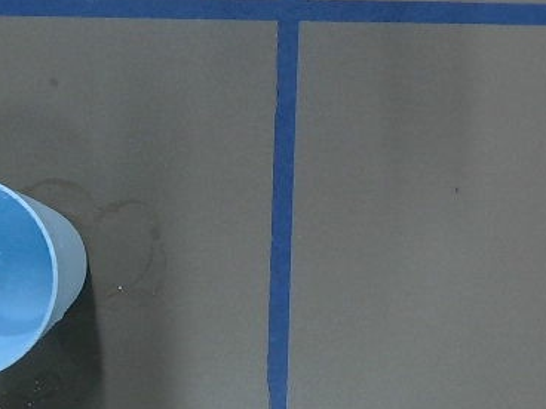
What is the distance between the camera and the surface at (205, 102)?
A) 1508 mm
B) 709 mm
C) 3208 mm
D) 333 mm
D
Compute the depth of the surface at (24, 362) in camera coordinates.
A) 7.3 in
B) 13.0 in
B
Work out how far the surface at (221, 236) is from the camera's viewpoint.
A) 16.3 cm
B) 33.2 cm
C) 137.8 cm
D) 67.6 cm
B
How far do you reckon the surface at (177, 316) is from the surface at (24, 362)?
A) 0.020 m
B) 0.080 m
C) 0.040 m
B
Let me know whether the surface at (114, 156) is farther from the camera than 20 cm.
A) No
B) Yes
B
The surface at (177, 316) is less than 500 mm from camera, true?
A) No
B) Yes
B
